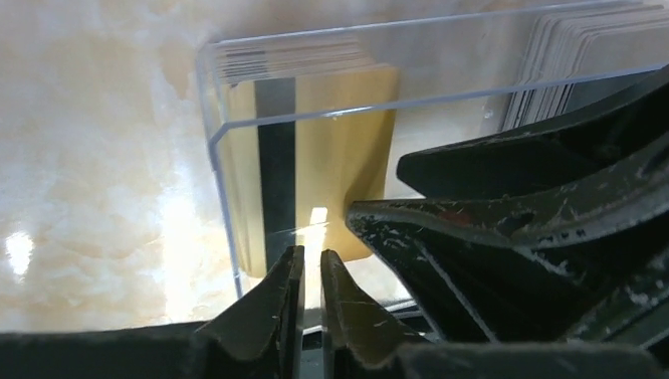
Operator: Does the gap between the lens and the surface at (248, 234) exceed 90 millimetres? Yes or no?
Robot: yes
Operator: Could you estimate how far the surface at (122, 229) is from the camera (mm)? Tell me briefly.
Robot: The surface at (122, 229) has a depth from the camera of 184 millimetres.
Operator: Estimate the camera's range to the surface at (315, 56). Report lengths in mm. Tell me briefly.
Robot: The range from the camera to the surface at (315, 56) is 148 millimetres.
